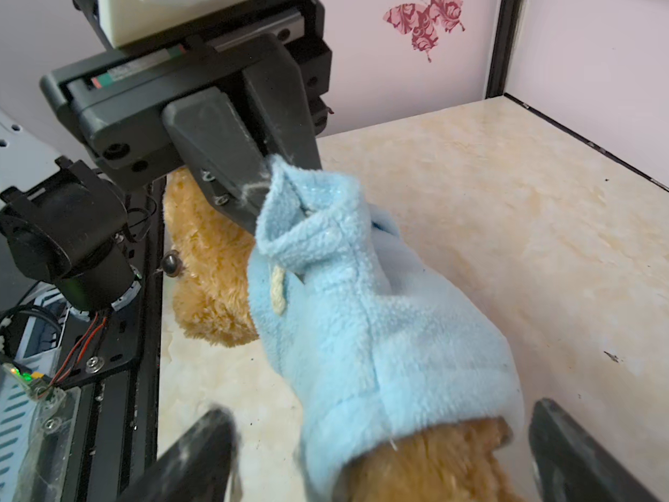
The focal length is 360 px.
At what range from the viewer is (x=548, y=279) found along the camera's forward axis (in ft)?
1.314

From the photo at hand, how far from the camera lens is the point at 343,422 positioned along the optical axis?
0.096 meters

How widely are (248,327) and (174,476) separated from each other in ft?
0.395

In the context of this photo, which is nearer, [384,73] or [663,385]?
[663,385]

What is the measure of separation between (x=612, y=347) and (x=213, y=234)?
380mm

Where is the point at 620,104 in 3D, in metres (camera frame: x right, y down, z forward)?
(0.493, -0.236, 0.542)

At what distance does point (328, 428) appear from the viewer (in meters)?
0.098

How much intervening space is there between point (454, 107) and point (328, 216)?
0.721 metres

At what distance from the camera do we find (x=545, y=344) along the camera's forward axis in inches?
13.73

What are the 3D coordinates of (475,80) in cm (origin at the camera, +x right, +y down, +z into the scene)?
(32.9, -37.4, 77.2)

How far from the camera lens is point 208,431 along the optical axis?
9.2 centimetres

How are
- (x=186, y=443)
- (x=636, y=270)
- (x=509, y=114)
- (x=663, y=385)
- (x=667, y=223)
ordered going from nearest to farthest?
(x=186, y=443) < (x=663, y=385) < (x=636, y=270) < (x=667, y=223) < (x=509, y=114)

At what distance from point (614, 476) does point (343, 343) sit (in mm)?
66

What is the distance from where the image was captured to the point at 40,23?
0.535 meters

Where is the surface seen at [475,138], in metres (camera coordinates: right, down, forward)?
(0.264, -0.198, 0.630)

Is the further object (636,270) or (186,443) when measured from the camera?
(636,270)

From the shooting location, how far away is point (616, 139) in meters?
0.562

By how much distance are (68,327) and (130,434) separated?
0.489 feet

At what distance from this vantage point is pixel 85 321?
0.435 m

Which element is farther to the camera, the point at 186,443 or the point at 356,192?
the point at 356,192

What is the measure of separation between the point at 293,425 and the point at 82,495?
0.535ft

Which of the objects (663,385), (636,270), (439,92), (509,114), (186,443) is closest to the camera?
(186,443)

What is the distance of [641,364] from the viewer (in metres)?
0.322
